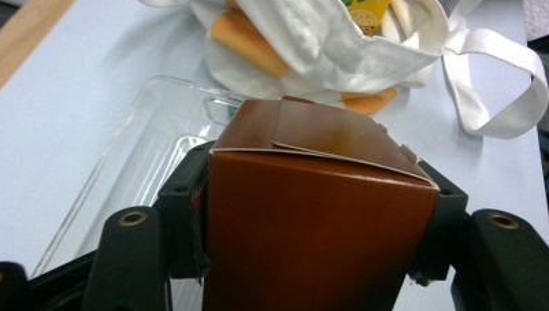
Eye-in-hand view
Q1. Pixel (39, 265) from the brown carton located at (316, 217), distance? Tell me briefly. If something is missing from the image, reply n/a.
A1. Just about 24.0 cm.

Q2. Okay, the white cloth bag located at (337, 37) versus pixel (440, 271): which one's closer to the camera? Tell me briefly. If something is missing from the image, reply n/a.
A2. Should be pixel (440, 271).

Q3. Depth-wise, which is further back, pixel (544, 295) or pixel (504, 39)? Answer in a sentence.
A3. Pixel (504, 39), it's more distant.

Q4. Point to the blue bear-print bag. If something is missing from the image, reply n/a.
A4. n/a

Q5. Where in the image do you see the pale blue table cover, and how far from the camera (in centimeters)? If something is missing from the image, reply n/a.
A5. (63, 93), 28.0 cm

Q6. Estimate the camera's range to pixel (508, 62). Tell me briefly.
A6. Depth: 21.0 cm.

